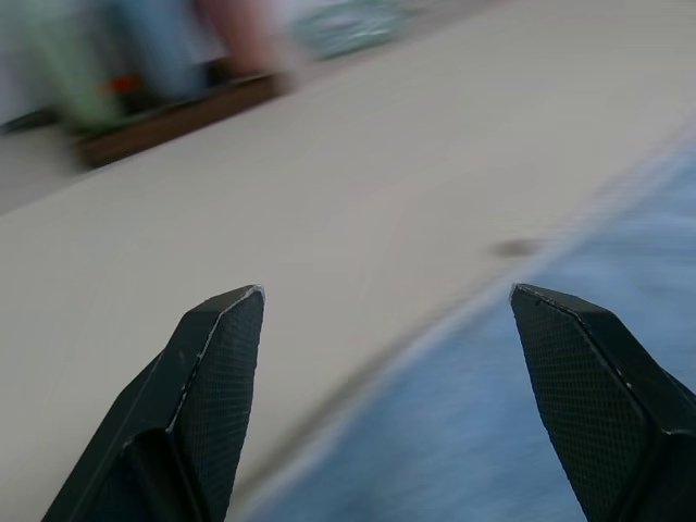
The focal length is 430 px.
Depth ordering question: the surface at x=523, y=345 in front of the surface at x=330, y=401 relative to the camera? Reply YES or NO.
YES.
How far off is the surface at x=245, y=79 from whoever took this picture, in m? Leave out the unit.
0.43
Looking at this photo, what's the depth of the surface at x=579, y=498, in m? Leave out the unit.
0.07
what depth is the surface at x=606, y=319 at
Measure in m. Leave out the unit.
0.08
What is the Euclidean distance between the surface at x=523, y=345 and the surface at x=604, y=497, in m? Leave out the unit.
0.04
